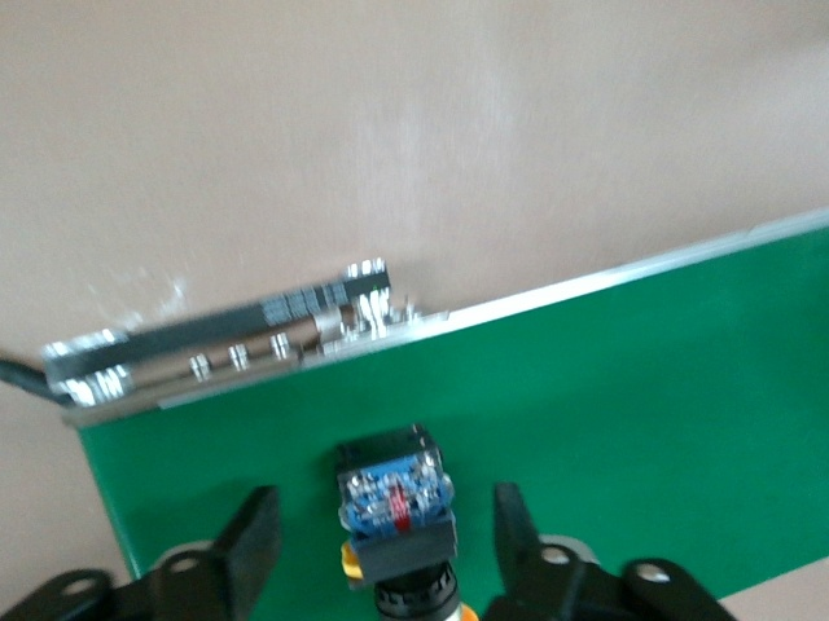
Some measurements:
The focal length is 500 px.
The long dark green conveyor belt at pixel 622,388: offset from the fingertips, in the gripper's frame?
Right: 90 mm, up: 31 mm, forward: 34 mm
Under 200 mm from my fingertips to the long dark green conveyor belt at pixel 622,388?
Yes
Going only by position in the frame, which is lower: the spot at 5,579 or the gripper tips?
The spot at 5,579
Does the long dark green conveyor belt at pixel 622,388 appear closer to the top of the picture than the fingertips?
Yes
